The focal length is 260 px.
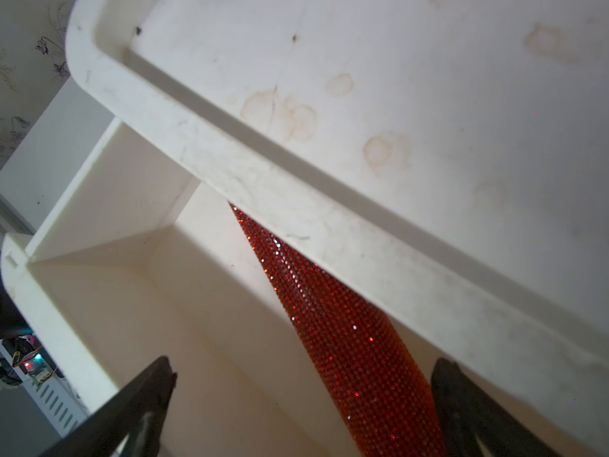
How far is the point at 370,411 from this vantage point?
0.098 meters

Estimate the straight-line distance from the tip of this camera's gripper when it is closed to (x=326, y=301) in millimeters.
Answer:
27

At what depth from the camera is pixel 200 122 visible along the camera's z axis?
0.079m

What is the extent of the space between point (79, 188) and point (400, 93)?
5.50 inches

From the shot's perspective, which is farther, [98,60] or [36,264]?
[36,264]

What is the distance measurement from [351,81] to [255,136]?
3.5 centimetres

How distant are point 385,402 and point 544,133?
0.095 metres

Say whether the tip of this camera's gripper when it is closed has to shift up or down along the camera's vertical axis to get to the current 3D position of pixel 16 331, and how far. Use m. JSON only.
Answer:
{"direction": "down", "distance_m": 0.072}

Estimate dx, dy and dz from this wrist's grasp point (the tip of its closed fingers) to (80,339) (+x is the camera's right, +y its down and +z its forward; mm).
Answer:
(-92, -7, 9)

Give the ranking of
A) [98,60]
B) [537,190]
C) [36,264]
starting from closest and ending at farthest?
1. [537,190]
2. [98,60]
3. [36,264]

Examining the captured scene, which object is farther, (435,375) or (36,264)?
(36,264)

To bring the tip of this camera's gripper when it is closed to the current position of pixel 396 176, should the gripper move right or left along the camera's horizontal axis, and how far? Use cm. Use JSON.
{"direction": "right", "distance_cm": 2.8}

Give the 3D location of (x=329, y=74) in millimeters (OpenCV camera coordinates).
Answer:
(8, -47, 84)

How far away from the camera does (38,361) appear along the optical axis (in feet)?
1.075

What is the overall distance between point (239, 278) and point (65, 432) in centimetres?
37.7

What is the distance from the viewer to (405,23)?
8.2 centimetres

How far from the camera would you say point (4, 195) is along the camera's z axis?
0.421m

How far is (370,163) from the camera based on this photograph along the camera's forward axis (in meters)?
0.076

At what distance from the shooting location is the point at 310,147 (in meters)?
0.080

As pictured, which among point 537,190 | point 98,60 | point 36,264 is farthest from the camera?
point 36,264

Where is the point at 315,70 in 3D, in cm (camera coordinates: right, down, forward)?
(0.4, -4.9, 8.5)

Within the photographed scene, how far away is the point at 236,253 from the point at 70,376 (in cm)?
9.4

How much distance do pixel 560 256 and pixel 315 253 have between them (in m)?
0.061

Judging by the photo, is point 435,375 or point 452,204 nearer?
point 452,204

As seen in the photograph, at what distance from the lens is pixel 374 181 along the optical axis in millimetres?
75

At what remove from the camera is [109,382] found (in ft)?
0.323

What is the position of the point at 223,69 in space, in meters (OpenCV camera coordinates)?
(-0.029, -0.053, 0.092)
